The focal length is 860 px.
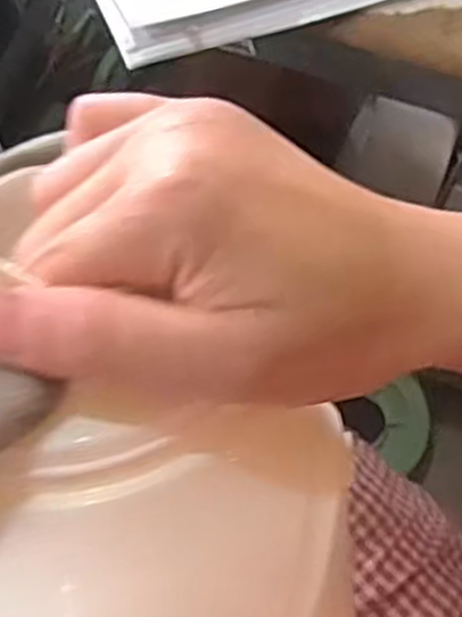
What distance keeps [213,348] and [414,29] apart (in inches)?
12.55

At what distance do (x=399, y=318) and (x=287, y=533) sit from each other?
7.2 centimetres

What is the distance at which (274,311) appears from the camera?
20.2 centimetres

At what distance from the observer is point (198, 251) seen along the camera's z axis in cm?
19.9

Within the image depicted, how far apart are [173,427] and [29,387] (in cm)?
3.9

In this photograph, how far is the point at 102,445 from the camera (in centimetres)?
22.0

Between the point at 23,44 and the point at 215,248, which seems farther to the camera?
the point at 23,44

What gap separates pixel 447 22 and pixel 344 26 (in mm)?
56

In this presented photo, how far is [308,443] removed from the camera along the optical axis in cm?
25.3

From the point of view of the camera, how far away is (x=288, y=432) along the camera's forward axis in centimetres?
24.7

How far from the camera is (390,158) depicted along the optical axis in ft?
3.846

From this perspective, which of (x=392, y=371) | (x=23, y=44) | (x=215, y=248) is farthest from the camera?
(x=23, y=44)

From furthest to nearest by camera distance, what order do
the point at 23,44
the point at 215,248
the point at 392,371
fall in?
the point at 23,44, the point at 392,371, the point at 215,248

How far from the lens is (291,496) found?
24.4 cm

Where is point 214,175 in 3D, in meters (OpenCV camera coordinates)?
(-0.004, -0.031, 0.201)

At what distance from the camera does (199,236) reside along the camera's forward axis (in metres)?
0.199

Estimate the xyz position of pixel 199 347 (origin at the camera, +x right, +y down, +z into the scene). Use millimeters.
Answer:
(-7, 9, 198)

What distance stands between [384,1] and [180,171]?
0.308 meters

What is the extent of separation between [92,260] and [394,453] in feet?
2.401

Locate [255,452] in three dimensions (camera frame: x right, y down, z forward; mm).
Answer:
(7, 40, 237)

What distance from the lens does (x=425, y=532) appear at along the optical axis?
1.644 feet
